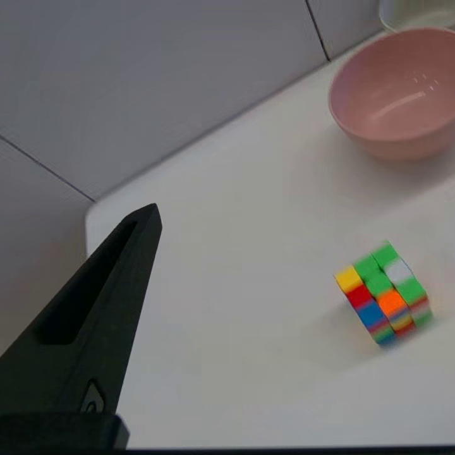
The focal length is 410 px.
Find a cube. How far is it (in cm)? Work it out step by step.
Pixel: (382, 288)
Endpoints: (357, 315), (415, 276)
Apparent size = √((415 - 357)² + (315 - 276)²) = 70 px
Physical size ≈ 5.4 cm
Depth = focal length × physical size / apparent size = 410 × 5.4 / 70 = 31.6 cm
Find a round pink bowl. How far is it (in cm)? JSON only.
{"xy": [404, 89], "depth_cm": 45.3}
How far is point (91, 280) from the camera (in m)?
0.09
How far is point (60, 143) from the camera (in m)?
0.52
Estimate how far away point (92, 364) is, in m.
0.07
